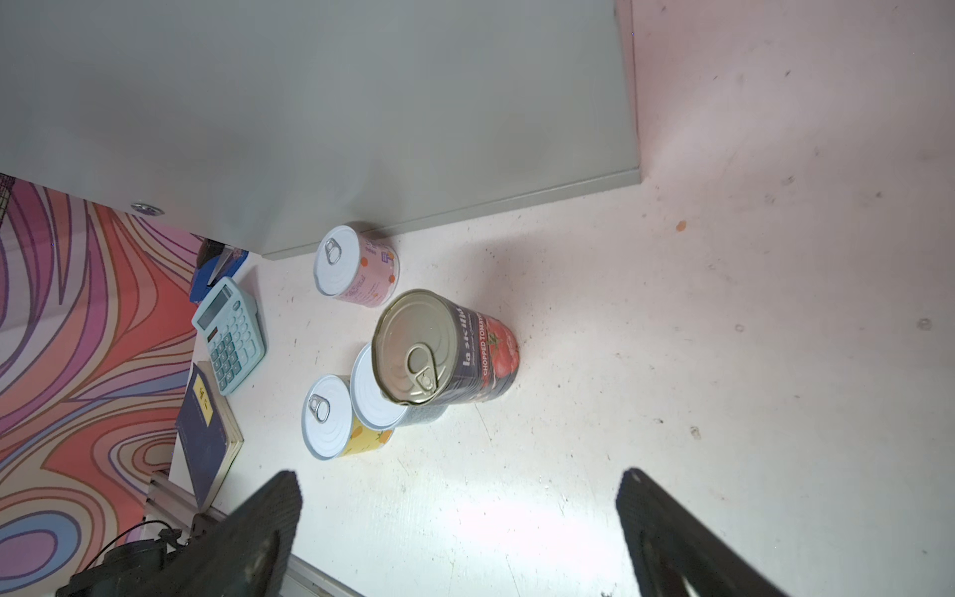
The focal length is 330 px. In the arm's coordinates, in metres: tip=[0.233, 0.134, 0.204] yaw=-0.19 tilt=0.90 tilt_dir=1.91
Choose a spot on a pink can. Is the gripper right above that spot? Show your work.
Pink can: pixel (356, 264)
Where the gripper would land: (592, 429)
Gap right in the image ≈ -0.202 m
Gap up in the image ≈ 0.149 m
Image right, in the arm's axes = (cos(yaw), sin(yaw)) = (cos(-0.19), sin(-0.19)) = (0.982, -0.189)
Image up, in the arm's axes = (-sin(yaw), cos(yaw)) = (0.189, 0.982)
Move = gap right · image right + gap up · image up = -0.202 · (0.982, -0.189) + 0.149 · (0.189, 0.982) = (-0.170, 0.184) m
New position = tip + move = (0.233, 0.134) + (-0.170, 0.184) = (0.063, 0.318) m
Length of the move = √((-0.170)² + 0.184²) = 0.251 m
Lined up (within 0.02 m)? 0.251 ≥ 0.02, so no
